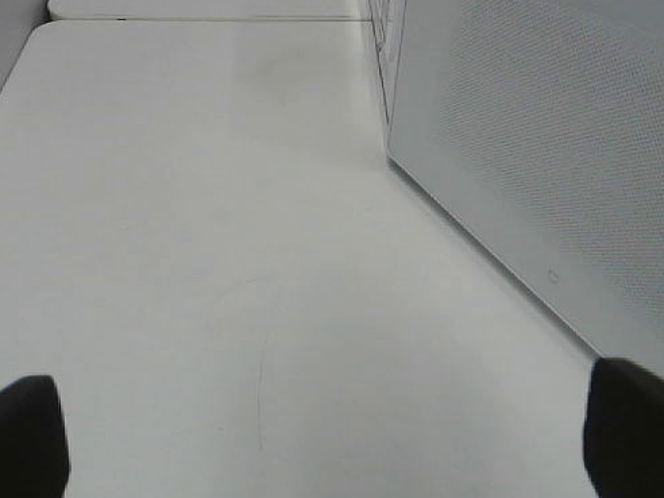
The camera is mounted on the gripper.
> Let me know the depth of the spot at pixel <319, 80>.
24.7in.
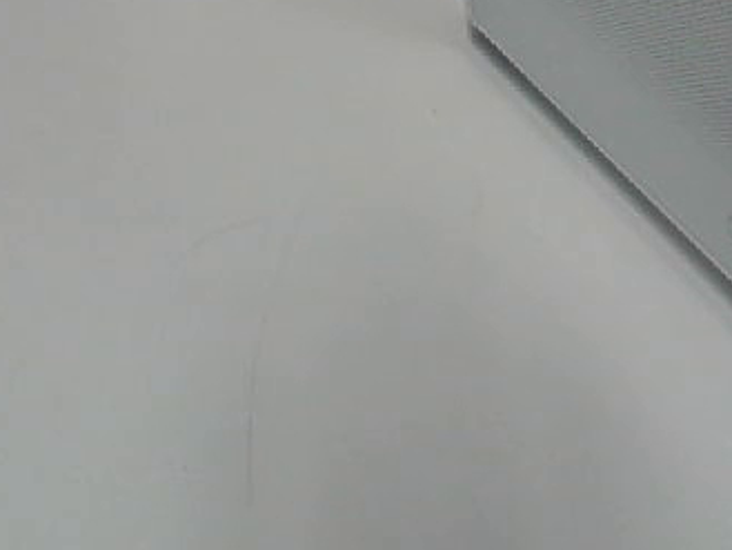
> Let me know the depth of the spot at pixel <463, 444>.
15.2in.
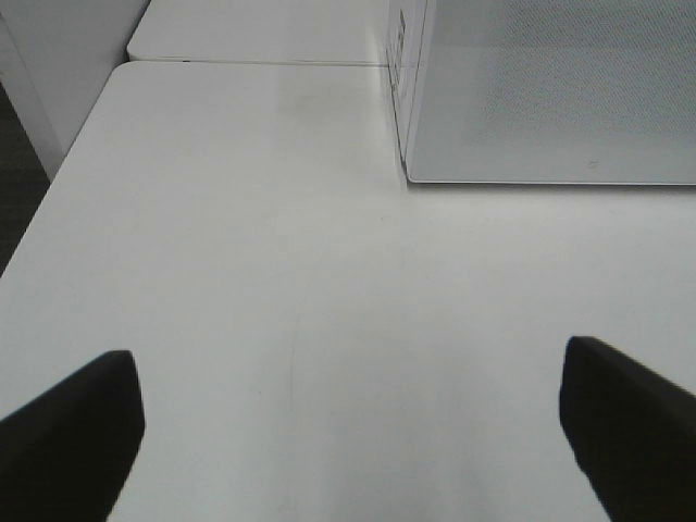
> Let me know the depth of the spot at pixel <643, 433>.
3.6in.
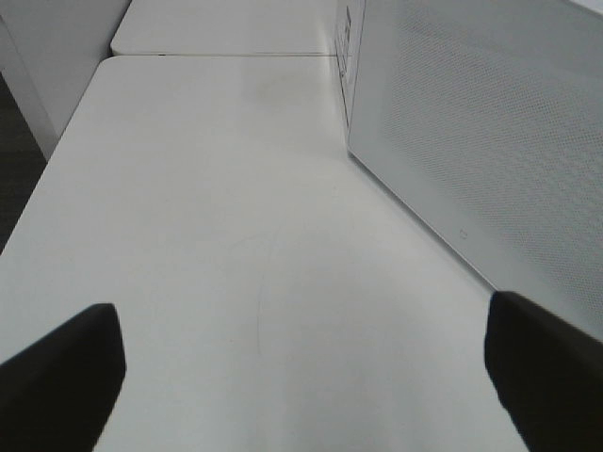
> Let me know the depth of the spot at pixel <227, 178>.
20.5in.
